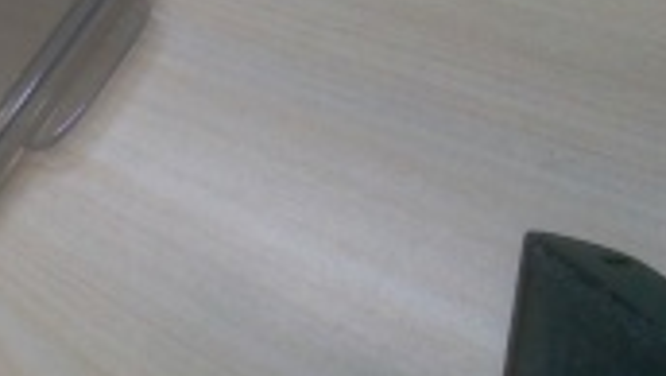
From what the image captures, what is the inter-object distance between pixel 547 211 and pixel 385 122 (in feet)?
0.11

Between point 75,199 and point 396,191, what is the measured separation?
0.215 feet

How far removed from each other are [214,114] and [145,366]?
0.06m

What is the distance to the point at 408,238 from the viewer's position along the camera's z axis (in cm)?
15.7

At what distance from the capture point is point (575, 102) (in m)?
0.17

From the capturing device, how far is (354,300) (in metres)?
0.15

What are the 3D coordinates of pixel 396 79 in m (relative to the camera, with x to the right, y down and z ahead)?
(0.012, -0.021, 0.173)

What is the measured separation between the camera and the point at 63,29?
7.63 inches

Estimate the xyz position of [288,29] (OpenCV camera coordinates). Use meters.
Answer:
(-0.010, -0.034, 0.183)

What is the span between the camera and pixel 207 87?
17.9 centimetres

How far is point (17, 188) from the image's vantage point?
0.17 meters

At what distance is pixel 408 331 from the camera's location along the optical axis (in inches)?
5.84

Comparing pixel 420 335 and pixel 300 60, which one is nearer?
pixel 420 335

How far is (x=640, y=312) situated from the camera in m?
0.08

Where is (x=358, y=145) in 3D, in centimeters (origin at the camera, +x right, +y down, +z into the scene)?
(0.4, -0.8, 16.7)

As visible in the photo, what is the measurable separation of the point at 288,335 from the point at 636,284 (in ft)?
0.24

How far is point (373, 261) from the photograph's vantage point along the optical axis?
0.15m

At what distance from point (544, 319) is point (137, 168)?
9.9 cm

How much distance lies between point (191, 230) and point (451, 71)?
0.193 ft
